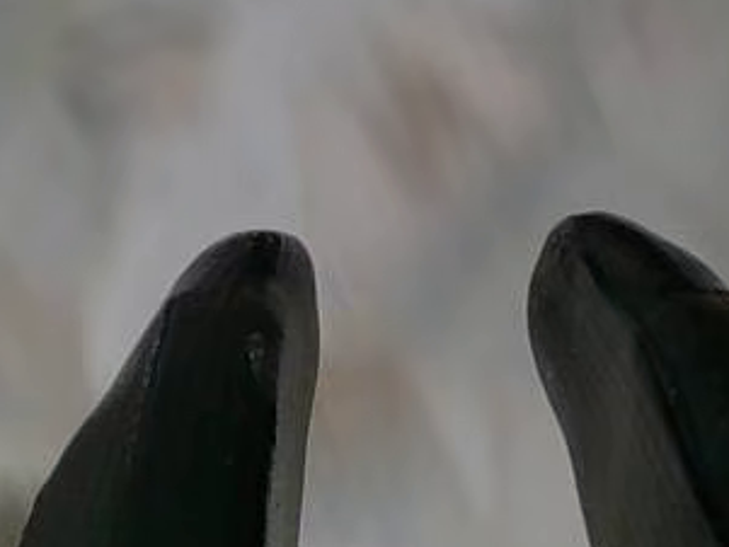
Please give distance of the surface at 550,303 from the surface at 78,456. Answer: 5.0 cm
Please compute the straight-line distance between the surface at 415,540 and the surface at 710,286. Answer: 83.2 cm
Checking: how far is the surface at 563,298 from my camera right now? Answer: 9.3 cm
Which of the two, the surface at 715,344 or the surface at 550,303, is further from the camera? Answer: The surface at 550,303
